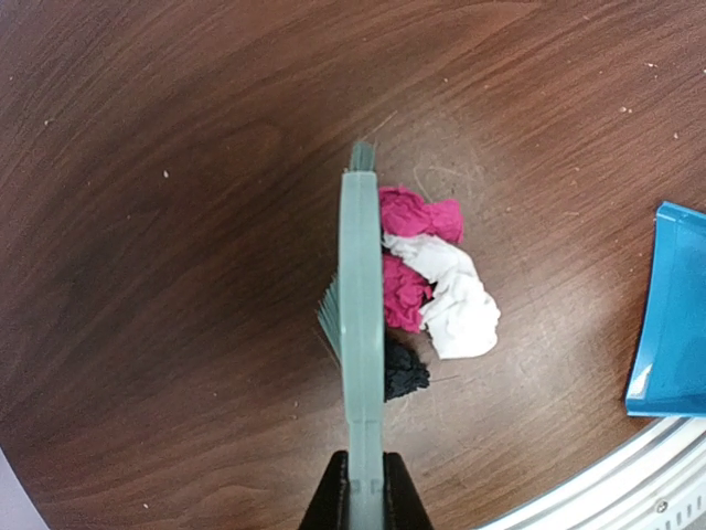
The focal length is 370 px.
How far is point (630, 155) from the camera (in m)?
0.172
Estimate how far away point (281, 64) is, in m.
0.189
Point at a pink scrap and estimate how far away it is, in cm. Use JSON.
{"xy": [405, 292], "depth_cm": 16.5}
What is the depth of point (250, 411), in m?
0.202
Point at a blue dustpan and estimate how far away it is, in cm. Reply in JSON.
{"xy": [667, 380], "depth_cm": 17.5}
